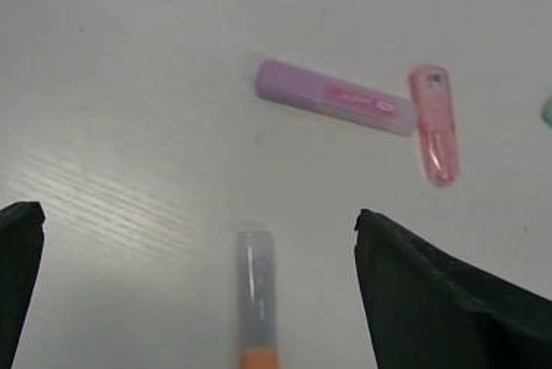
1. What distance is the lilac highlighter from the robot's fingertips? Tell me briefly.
Measured from the fingertips, the lilac highlighter is 26.3 centimetres away.
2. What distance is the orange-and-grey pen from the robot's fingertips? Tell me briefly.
Measured from the fingertips, the orange-and-grey pen is 24.1 centimetres away.
